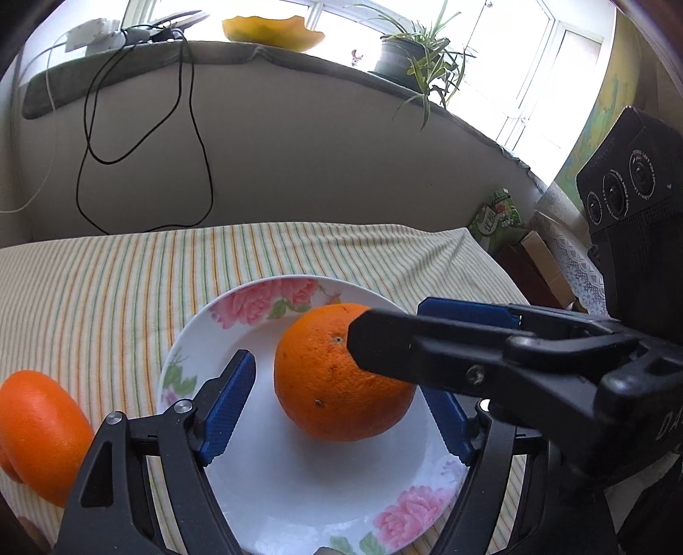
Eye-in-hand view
With the spot at pixel (x=237, y=162) as zero, what's the depth of the spot at pixel (x=470, y=130)?
by 10.5 cm
With the spot at pixel (x=434, y=489) as zero, what's the depth of the spot at pixel (x=142, y=249)?
by 8.1 cm
With the spot at pixel (x=379, y=410) as zero, what's the depth of the spot at pixel (x=525, y=194)?
by 64.8 cm
Depth estimate for the spot at pixel (x=526, y=320), please.
Its depth is about 10.8 cm.
Can you measure the spot at pixel (x=142, y=249) to the spot at pixel (x=237, y=162)?
Roughly 26.1 cm in a straight line.
Estimate, in the real 3D scene, the distance from the spot at pixel (x=526, y=320) to the spot at pixel (x=470, y=130).
Somewhere around 58.1 cm.
